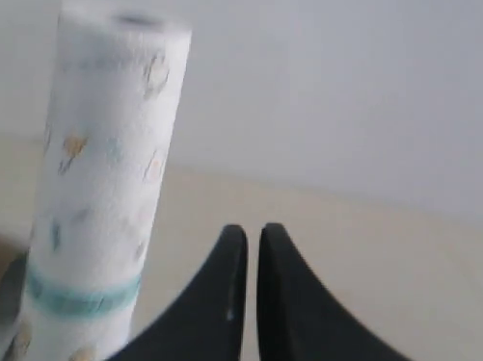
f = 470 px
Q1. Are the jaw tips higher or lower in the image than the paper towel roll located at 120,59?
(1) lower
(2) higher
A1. 1

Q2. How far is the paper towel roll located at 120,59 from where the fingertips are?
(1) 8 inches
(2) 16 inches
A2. 1

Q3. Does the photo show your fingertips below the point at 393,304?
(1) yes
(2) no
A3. 2

